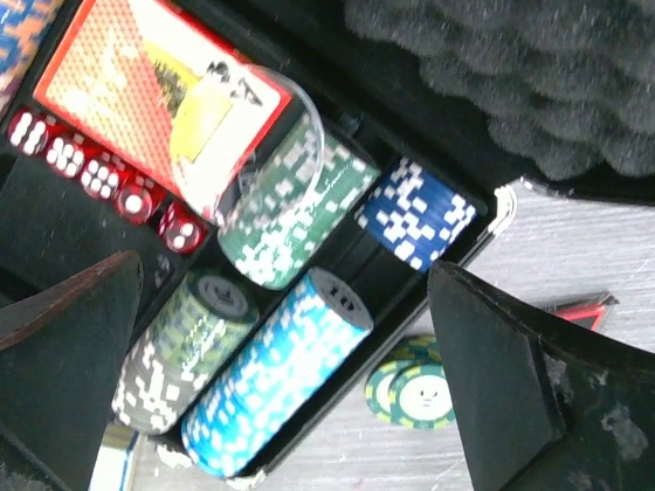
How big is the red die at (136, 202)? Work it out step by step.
True size ≈ 2.1 cm
Edges: (125, 218), (152, 180)
Size in the image = √((152 − 125)² + (218 − 180)²) = 47 px
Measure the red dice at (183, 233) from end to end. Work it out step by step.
True size ≈ 2.2 cm
Edges: (162, 216), (199, 245)
Size in the image = √((199 − 162)² + (245 − 216)²) = 47 px
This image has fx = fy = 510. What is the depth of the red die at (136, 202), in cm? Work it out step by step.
Depth = focal length × true size ÷ size in the image = 510 × 2.1 ÷ 47 = 22.8 cm
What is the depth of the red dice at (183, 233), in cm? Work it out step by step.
Depth = focal length × true size ÷ size in the image = 510 × 2.2 ÷ 47 = 23.9 cm
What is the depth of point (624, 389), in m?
0.062
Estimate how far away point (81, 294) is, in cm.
11.1
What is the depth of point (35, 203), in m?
0.251
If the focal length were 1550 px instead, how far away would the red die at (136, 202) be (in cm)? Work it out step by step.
Depth = focal length × true size ÷ size in the image = 1550 × 2.1 ÷ 47 = 69.3 cm
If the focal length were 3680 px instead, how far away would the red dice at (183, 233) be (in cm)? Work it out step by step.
Depth = focal length × true size ÷ size in the image = 3680 × 2.2 ÷ 47 = 172.3 cm
